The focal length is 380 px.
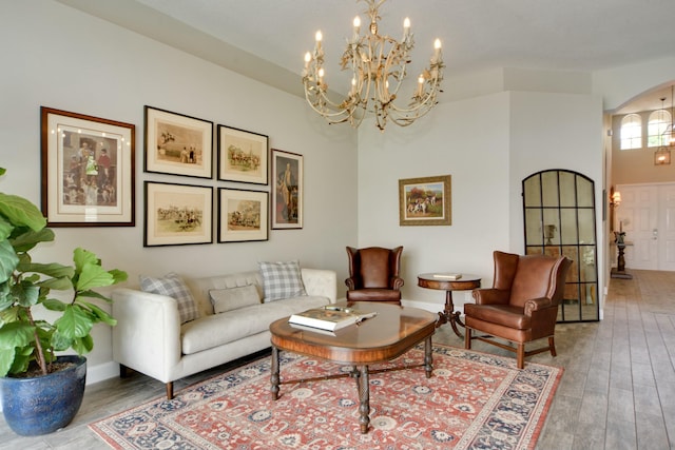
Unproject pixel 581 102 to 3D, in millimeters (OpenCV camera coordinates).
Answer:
(3309, -1658, 5145)

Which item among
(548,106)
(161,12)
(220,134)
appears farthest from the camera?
(548,106)

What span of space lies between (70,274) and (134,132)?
1.56 m

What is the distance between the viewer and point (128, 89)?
3.45 metres

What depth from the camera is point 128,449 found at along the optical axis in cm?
217

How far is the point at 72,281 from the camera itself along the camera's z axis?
99.7 inches

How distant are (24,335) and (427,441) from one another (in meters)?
2.45

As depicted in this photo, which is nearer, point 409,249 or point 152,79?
point 152,79

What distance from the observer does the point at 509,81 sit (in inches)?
201

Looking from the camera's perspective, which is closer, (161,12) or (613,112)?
(161,12)

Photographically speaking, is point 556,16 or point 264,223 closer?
point 556,16

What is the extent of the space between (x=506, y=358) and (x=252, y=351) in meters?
2.40

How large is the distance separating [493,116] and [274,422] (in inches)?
183

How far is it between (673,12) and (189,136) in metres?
4.98

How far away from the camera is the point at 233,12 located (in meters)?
3.62

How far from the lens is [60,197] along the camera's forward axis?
3031 mm

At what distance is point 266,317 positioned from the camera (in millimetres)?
3521

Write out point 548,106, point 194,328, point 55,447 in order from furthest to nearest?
point 548,106, point 194,328, point 55,447

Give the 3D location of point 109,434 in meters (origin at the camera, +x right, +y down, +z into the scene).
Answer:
(-1.41, 1.29, 2.34)

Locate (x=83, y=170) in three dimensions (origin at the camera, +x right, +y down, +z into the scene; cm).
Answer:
(-212, -46, 317)

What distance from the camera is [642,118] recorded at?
9.81 meters

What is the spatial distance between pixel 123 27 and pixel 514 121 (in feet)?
15.1

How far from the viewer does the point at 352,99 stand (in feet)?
9.18
